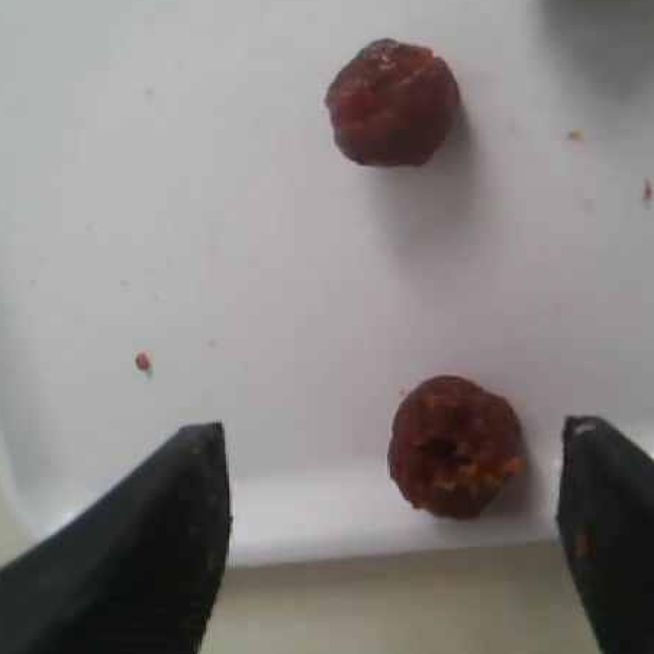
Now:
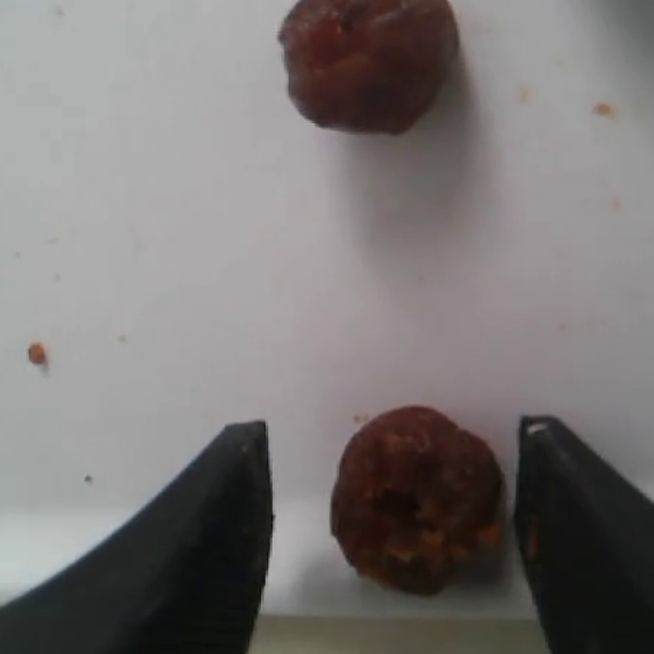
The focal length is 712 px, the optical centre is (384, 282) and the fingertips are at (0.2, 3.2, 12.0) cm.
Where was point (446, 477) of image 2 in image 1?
[475, 423]
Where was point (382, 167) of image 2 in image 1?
[408, 192]
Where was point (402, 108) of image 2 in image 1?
[421, 146]
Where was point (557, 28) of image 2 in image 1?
[533, 77]
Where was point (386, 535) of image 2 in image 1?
[433, 472]
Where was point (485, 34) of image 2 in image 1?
[478, 85]
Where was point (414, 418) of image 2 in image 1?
[446, 382]
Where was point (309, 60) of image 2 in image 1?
[350, 117]
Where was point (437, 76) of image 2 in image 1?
[444, 121]
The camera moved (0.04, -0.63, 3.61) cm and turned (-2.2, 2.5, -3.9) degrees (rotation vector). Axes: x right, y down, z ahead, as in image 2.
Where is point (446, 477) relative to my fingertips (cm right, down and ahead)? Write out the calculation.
Same point in image 1: (475, 423)
Lens distortion: small
Corrected for the turn = (475, 423) rotated by (2.2, -2.5, 3.9) degrees = (434, 399)
Parallax in y = 399 - 477 = -78 px
Pixels from centre = 399 - 282 = 117 px
Depth = (focal length × move down - pixels from centre × move ahead) / parallax = (712 × (-0.63) - 117 × 3.61) / (-78) = (-448.56 - 422.37) / (-78) = -870.93 / (-78) = 11.2 cm
Right of the camera = (x - centre x) × depth / focal length = (446 - 384) × 11.2 / 712 = 1.0 cm
Down from the camera = (y - centre y) × depth / focal length = (477 - 282) × 11.2 / 712 = 3.1 cm
Offset = (right, down, depth) - fingertips = (1.0, 3.1, 11.2) - (0.2, 3.2, 12.0) = (0.8, -0.1, -0.8) cm
Between the fingers? yes
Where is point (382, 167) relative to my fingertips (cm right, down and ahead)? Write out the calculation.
Same point in image 1: (408, 192)
Lens distortion: small
Corrected for the turn = (408, 192) rotated by (2.2, -2.5, 3.9) degrees = (384, 165)
Parallax in x = 384 - 382 = 2 px, too small to triangulate
Estimated depth ≈ 12.8 cm
Right of the camera = (x - centre x) × depth / focal length = (382 - 384) × 12.8 / 712 = 0.0 cm
Down from the camera = (y - centre y) × depth / focal length = (167 - 282) × 12.8 / 712 = -2.1 cm
Offset = (right, down, depth) - fingertips = (0.0, -2.1, 12.8) - (0.2, 3.2, 12.0) = (-0.2, -5.3, 0.8) cm
Between the fingers? no
